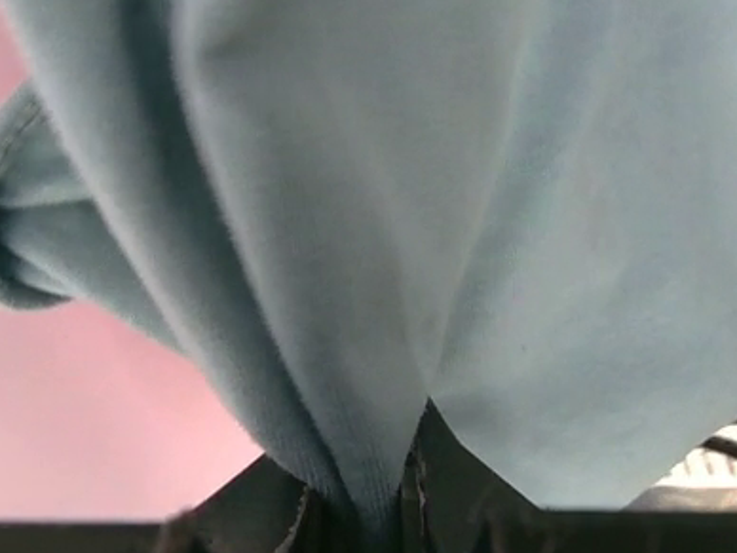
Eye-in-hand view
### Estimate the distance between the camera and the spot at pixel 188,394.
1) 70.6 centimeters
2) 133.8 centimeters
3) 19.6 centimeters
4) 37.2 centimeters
4) 37.2 centimeters

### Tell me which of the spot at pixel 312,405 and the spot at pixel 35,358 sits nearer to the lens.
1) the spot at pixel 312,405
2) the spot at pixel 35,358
1) the spot at pixel 312,405

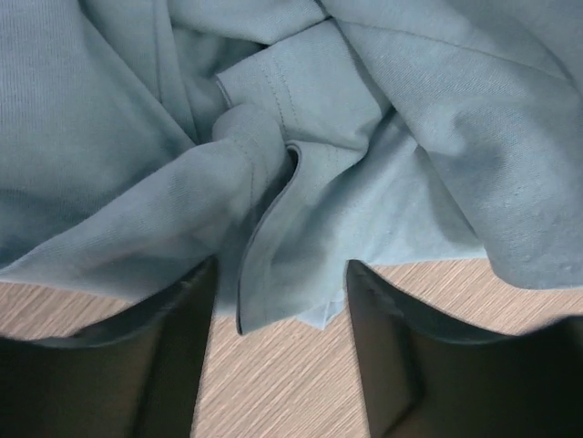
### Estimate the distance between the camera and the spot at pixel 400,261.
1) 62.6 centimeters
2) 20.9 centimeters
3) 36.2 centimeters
2) 20.9 centimeters

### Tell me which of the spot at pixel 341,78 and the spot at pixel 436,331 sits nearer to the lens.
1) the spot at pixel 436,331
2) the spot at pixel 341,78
1) the spot at pixel 436,331

